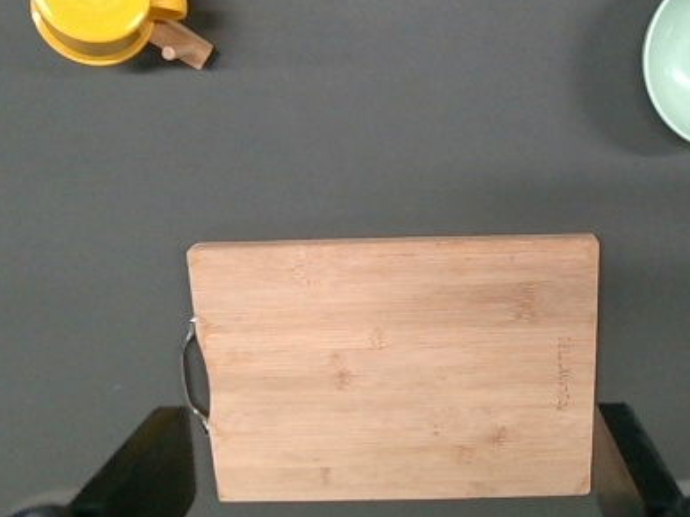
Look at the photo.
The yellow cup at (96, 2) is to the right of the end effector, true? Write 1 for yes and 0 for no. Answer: 0
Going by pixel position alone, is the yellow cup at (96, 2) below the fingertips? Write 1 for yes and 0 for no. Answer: 0
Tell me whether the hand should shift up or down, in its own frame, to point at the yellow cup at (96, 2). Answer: up
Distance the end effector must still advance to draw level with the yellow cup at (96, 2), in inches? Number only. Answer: 10.5
